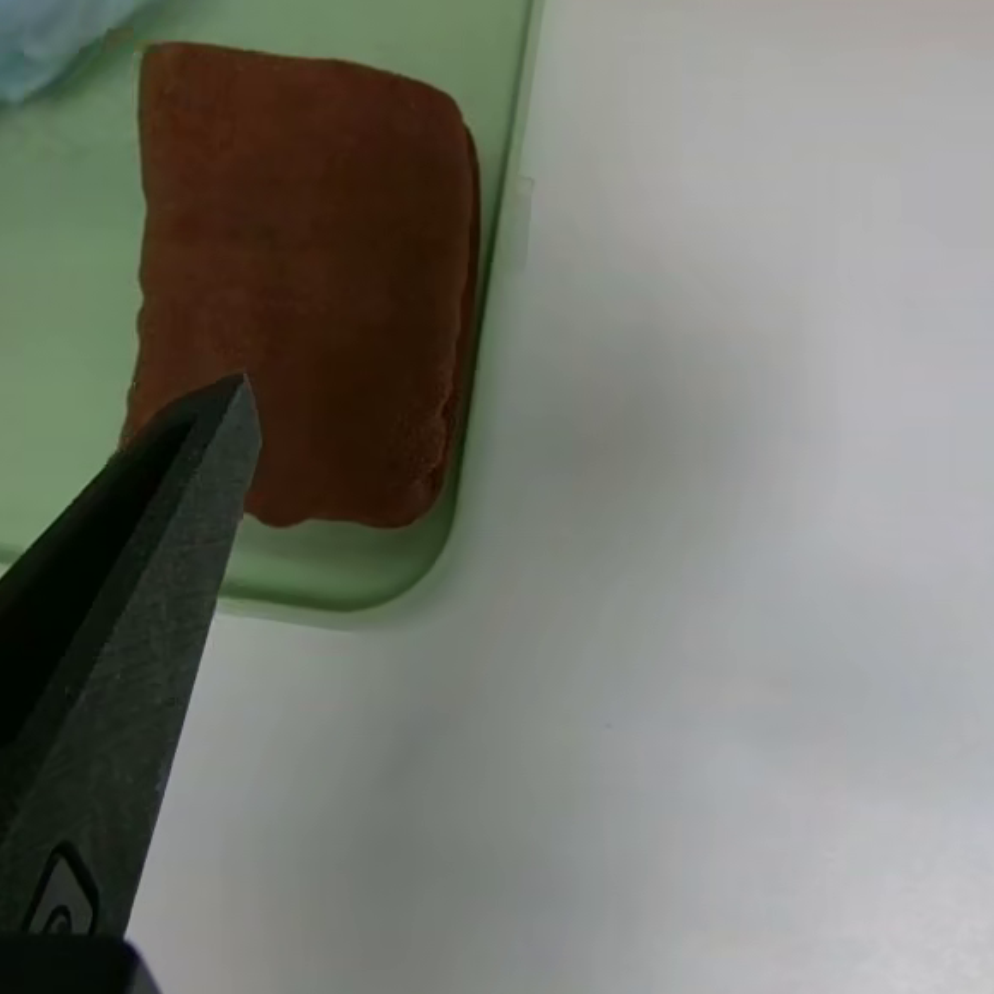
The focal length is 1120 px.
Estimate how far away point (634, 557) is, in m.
0.320
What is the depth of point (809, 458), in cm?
32.0
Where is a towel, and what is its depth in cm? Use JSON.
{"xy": [309, 268], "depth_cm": 28.0}
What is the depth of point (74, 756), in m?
0.076
